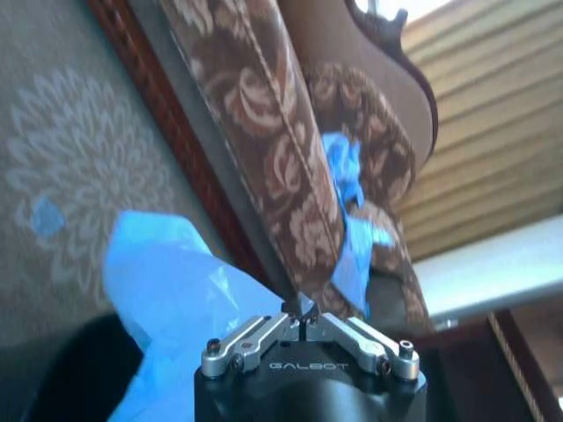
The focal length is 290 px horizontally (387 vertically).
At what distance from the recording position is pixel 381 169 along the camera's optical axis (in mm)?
1581

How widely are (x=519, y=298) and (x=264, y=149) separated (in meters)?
2.459

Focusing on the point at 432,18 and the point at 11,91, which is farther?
the point at 432,18

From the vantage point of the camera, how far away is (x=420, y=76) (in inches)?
67.33

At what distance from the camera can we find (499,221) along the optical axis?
2.964 metres

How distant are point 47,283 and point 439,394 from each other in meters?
0.806

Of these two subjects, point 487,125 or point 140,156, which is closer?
point 140,156

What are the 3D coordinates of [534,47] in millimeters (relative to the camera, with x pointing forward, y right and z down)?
(2164, 1889, -947)

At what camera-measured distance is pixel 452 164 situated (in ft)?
8.798

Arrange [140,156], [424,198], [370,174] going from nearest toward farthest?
[140,156], [370,174], [424,198]

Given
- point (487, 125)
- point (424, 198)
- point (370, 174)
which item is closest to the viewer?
point (370, 174)

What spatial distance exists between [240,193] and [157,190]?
248 millimetres

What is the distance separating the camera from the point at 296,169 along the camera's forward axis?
792mm

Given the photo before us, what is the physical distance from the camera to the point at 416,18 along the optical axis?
6.674ft

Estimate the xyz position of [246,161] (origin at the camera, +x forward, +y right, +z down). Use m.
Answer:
(0.757, -0.103, -0.104)

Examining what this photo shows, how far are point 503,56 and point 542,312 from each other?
1504 millimetres

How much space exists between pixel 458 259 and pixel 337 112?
201.1 cm

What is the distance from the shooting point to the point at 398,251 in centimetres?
140.2

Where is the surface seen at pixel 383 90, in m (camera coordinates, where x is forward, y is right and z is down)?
(1.631, 0.557, -0.529)

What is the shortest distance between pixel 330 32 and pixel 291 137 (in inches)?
35.29

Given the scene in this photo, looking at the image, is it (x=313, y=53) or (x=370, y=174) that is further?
(x=370, y=174)

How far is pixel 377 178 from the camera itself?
159.3 centimetres

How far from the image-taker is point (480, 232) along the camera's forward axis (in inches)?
119.96
